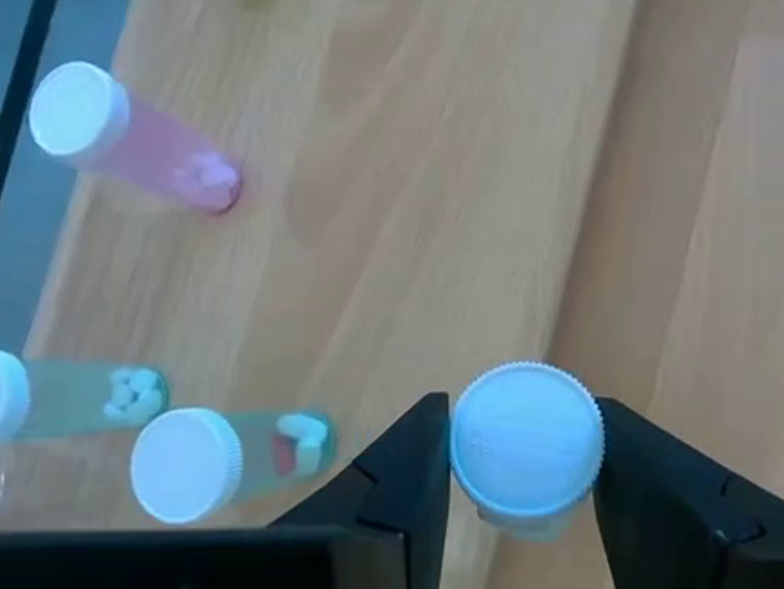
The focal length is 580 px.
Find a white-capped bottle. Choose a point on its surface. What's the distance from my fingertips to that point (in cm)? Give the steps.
Where the fingertips would meet: at (529, 426), depth ≈ 11.0 cm
White-capped bottle: at (0, 399), depth ≈ 15.0 cm
Ahead = object depth − fingertip depth = 15.0 − 11.0 = 4.0 cm
Right of the fingertips ≈ -13.4 cm
Down from the fingertips ≈ 0.0 cm
Straight-line distance = √(ahead² + right² + down²) = √(4.0² + (-13.4)² + 0.0²) = 14.0 cm
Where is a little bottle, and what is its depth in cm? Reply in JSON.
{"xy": [212, 460], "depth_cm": 13.4}
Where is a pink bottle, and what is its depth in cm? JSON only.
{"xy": [101, 131], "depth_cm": 15.2}
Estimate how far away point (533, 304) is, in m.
0.18
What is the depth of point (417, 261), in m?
0.19
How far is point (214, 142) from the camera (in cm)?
21.2
